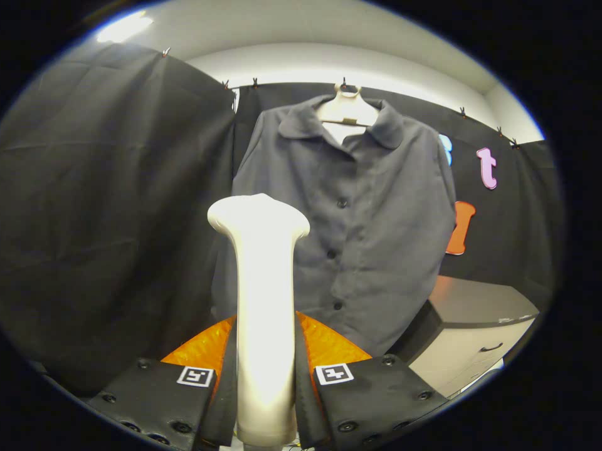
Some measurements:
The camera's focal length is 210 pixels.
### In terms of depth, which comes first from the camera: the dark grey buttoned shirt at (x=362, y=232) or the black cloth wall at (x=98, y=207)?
That's the dark grey buttoned shirt.

